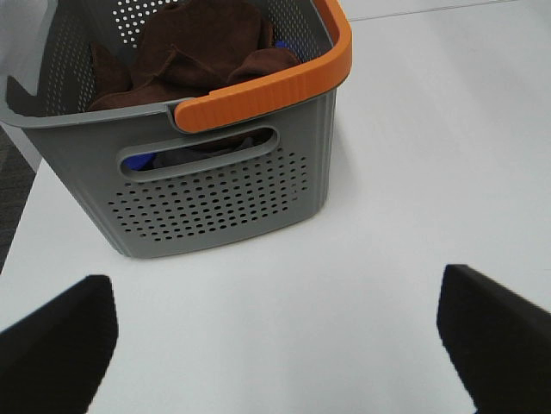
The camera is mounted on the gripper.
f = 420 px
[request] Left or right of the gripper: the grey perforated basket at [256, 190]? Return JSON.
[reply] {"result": "left"}
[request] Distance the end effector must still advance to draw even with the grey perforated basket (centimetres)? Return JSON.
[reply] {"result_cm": 24.9}
